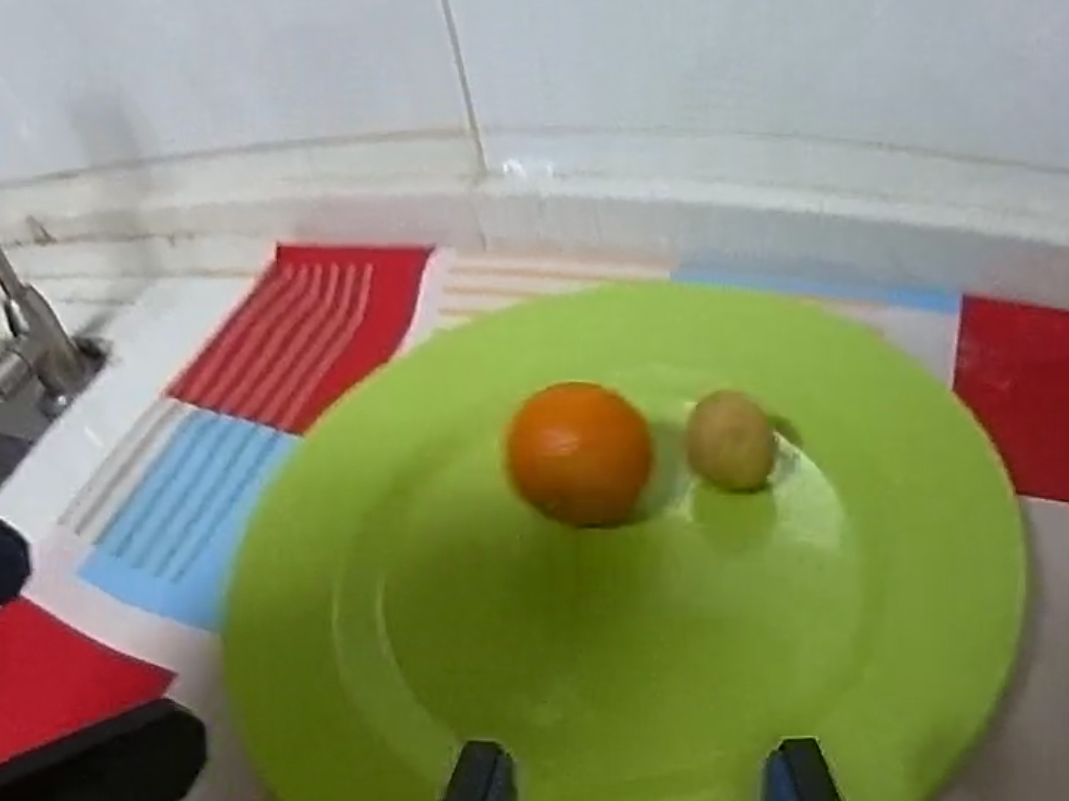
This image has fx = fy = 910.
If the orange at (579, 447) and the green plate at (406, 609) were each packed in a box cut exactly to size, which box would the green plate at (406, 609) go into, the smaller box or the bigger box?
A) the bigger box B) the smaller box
A

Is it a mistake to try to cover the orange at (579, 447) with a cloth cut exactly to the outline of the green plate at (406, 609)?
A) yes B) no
B

